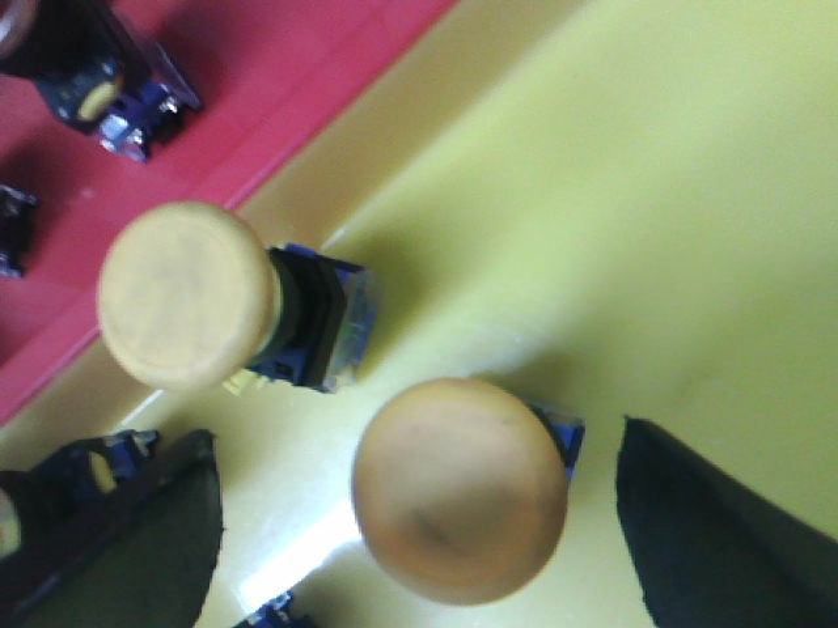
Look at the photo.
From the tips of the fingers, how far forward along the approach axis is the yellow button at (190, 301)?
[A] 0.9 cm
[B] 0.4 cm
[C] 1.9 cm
[C] 1.9 cm
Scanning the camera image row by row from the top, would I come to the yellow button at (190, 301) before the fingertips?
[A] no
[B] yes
[B] yes
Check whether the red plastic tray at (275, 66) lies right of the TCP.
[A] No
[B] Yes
[A] No
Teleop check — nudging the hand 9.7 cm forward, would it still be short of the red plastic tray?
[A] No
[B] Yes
[B] Yes
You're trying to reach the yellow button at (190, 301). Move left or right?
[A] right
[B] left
[B] left
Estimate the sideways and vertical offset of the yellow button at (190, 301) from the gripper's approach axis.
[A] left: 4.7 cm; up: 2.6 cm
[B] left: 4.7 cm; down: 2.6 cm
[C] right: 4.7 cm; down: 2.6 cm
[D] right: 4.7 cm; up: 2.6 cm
[A] left: 4.7 cm; up: 2.6 cm
